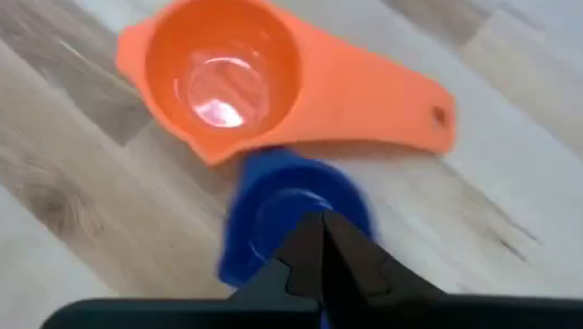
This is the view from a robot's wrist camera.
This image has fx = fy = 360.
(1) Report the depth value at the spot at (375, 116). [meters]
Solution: Approximately 0.147 m.
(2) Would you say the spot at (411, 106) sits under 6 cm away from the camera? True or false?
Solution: False.
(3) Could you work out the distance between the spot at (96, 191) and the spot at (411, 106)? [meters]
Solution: Approximately 0.132 m.
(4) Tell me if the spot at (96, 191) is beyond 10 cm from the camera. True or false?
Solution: True.
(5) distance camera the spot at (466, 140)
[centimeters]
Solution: Approximately 15.2 cm.
